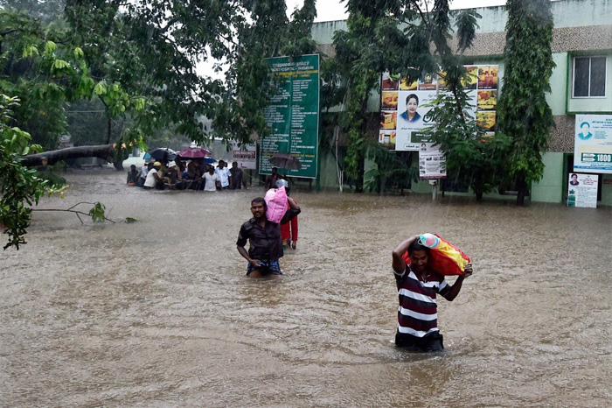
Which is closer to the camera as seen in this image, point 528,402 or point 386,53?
point 528,402

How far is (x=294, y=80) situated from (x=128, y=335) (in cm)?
1979

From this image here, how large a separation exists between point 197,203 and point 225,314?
44.4 feet

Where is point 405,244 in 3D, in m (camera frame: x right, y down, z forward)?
(0.76, 0.31, 5.23)

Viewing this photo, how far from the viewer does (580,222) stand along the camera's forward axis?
630 inches

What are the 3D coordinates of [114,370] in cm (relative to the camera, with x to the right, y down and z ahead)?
(-149, 130, 533)

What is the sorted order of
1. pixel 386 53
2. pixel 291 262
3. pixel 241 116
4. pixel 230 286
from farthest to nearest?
1. pixel 241 116
2. pixel 386 53
3. pixel 291 262
4. pixel 230 286

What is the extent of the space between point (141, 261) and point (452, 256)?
20.5 feet

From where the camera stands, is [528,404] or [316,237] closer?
[528,404]

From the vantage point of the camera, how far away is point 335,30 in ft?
88.3

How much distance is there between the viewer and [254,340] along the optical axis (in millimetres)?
6195

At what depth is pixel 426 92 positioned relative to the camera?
23.0 m

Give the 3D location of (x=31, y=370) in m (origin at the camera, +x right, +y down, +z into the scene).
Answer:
(-2.15, 1.30, 5.34)

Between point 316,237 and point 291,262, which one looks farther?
point 316,237

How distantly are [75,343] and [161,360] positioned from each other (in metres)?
0.97

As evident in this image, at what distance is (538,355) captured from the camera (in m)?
5.79

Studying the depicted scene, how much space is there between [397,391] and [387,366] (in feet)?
1.75

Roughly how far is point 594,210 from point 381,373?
52.7ft

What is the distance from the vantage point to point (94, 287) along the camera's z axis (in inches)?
333

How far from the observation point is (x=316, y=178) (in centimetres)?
2534

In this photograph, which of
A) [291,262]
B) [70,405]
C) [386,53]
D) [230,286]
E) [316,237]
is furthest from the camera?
[386,53]

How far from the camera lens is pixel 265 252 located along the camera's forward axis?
8695 mm

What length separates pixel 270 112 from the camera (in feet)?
85.3
